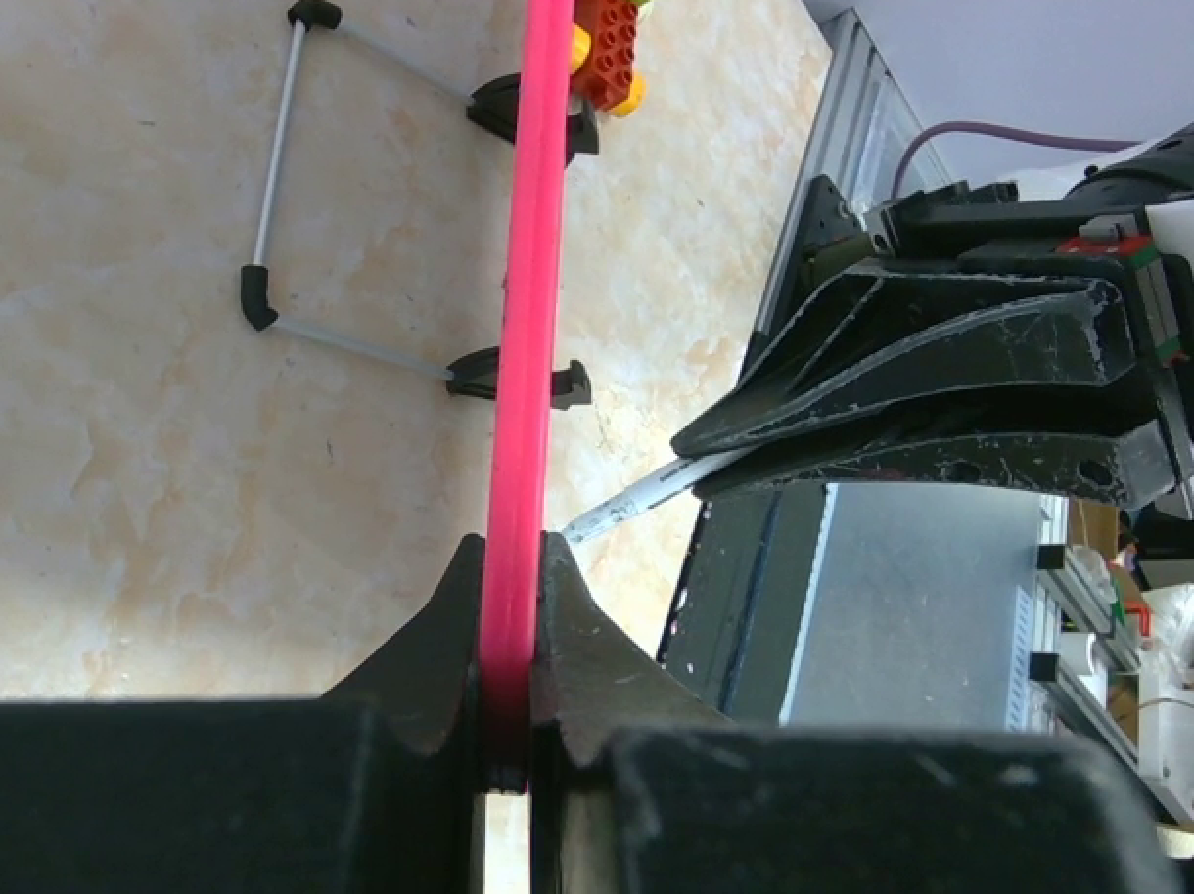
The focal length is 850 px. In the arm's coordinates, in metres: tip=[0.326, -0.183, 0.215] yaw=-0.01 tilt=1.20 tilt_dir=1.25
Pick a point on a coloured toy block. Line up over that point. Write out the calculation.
Coloured toy block: pixel (603, 12)
Spot straight below the gripper: (164, 595)
Error right in the picture ≈ 0.199 m
Error up in the picture ≈ 0.327 m
Picture right, in the arm's axes = (cos(yaw), sin(yaw)) = (cos(-0.01), sin(-0.01)) = (1.000, -0.010)
Picture up, in the arm's axes = (-sin(yaw), cos(yaw)) = (0.010, 1.000)
Move = error right × picture right + error up × picture up = 0.199 × (1.000, -0.010) + 0.327 × (0.010, 1.000) = (0.202, 0.325) m
Target = tip + move = (0.326, -0.183) + (0.202, 0.325) = (0.528, 0.142) m
Length of the move = √(0.202² + 0.325²) = 0.383 m
Lined up already (within 0.02 m)? 0.383 ≥ 0.02, so no
